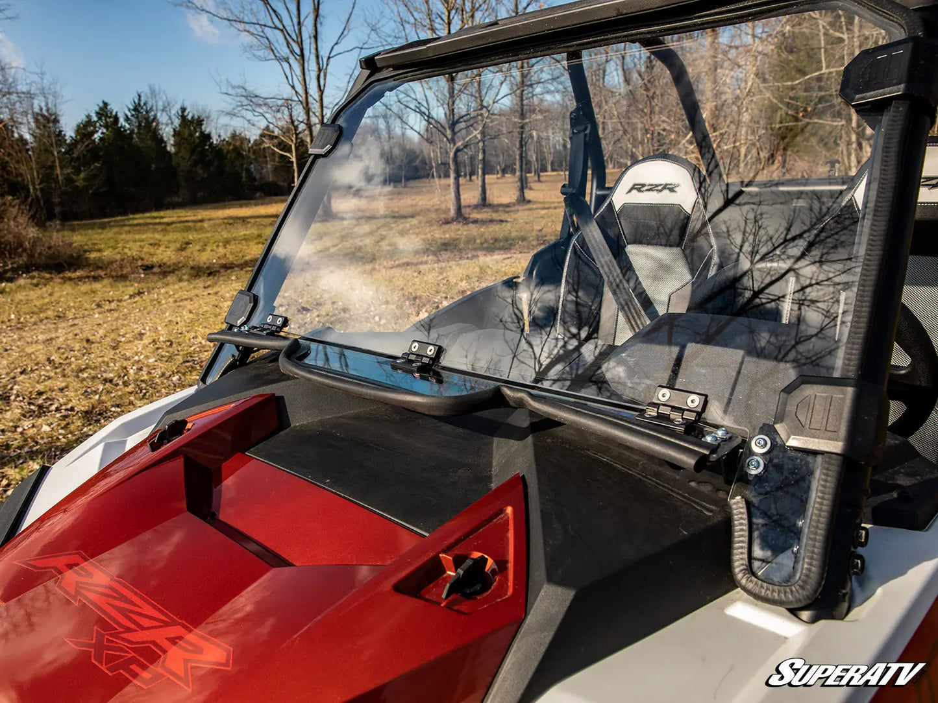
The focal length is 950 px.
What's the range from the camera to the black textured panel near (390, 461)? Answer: Its depth is about 5.5 ft.
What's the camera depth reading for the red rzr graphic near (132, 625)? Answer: Estimated at 4.5 ft.
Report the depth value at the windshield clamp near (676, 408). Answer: Estimated at 5.0 ft.
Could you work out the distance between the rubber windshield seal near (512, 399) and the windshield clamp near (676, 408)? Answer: I get 0.9 ft.
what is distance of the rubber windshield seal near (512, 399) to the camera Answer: 5.4 ft, roughly.
